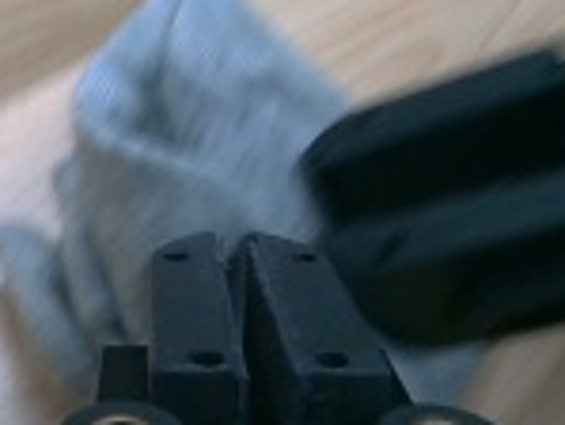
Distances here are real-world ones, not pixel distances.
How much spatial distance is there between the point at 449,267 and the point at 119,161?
4.4 centimetres

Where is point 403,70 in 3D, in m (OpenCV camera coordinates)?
(0.028, -0.034, 0.209)

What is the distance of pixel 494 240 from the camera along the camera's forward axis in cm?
10.7

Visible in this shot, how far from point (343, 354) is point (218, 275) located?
1.9cm

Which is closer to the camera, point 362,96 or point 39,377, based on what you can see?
point 39,377

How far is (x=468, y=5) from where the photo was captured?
0.234m

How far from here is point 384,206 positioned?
0.395 ft

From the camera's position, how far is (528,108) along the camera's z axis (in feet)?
0.389

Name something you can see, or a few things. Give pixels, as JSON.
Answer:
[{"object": "grey cloth", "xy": [183, 146]}]

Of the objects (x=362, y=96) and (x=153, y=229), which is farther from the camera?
(x=362, y=96)

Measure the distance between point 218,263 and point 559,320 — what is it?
0.165 feet

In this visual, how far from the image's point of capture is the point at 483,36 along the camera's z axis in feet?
0.745

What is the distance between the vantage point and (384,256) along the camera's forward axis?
0.366 feet

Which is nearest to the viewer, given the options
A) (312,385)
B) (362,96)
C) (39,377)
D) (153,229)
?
(312,385)

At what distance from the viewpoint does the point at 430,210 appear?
0.375 feet

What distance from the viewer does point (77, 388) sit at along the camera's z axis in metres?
0.127

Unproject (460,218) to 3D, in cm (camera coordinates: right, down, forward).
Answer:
(2.2, 0.1, 11.1)

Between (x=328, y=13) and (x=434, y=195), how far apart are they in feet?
0.329
